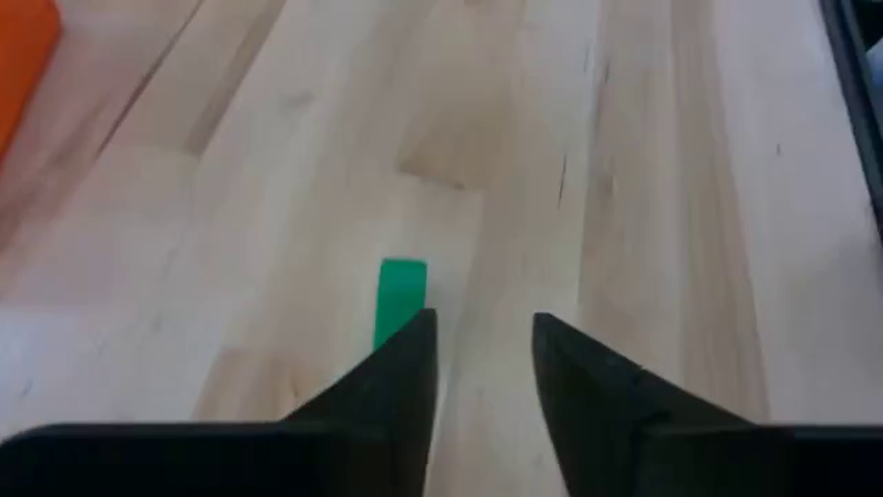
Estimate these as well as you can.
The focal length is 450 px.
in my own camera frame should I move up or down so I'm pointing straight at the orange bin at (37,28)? up
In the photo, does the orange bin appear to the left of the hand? Yes
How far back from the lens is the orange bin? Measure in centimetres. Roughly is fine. 21
